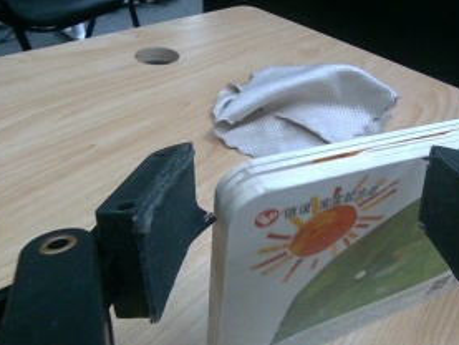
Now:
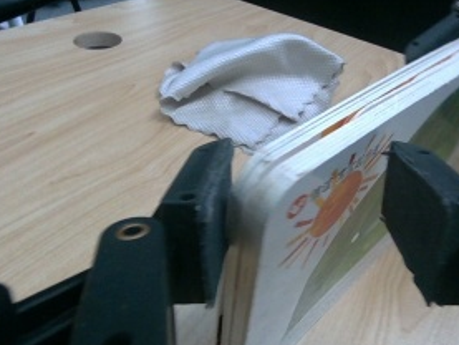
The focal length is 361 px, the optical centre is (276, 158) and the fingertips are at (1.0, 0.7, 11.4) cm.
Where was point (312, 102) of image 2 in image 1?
[362, 133]
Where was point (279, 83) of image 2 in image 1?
[330, 113]
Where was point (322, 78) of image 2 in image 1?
[374, 110]
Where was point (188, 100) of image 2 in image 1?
[240, 123]
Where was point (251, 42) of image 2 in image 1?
[306, 70]
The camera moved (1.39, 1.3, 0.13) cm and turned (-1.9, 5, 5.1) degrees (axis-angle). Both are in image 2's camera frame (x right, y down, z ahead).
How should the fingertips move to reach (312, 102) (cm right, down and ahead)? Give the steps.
Same point in image 1: (362, 133)
Lens distortion: small
Corrected for the turn = (362, 133) rotated by (1.9, -5, -5.1) degrees = (327, 115)
Disparity in x = 327 − 312 = 15 px
Pixels from centre = 327 − 276 = 51 px
Depth = (focal length × move right − pixels from centre × move ahead) / disparity = (361 × 1.39 − 51 × 0.13) / 15 = (501.79 − 6.63) / 15 = 495.16 / 15 = 33.0 cm
Right of the camera = (x − centre x) × depth / focal length = (312 − 276) × 33.0 / 361 = 3.3 cm
Down from the camera = (y − centre y) × depth / focal length = (102 − 158) × 33.0 / 361 = -5.1 cm
Offset = (right, down, depth) − fingertips = (3.3, -5.1, 33.0) − (1.0, 0.7, 11.4) = (2.3, -5.8, 21.6) cm
If I closed now, would that point be between the fingertips? no
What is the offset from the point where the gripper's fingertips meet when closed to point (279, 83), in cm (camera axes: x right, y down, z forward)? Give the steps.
Same point in image 1: (330, 113)
Lens distortion: small
Corrected for the turn = (330, 113) rotated by (1.9, -5, -5.1) degrees = (294, 98)
Disparity in x = 294 − 279 = 15 px
Pixels from centre = 294 − 276 = 18 px
Depth = (focal length × move right − pixels from centre × move ahead) / disparity = (361 × 1.39 − 18 × 0.13) / 15 = (501.79 − 2.34) / 15 = 499.45 / 15 = 33.3 cm
Right of the camera = (x − centre x) × depth / focal length = (279 − 276) × 33.3 / 361 = 0.3 cm
Down from the camera = (y − centre y) × depth / focal length = (83 − 158) × 33.3 / 361 = -6.9 cm
Offset = (right, down, depth) − fingertips = (0.3, -6.9, 33.3) − (1.0, 0.7, 11.4) = (-0.7, -7.6, 21.9) cm
If I closed now, would that point be between the fingertips? no
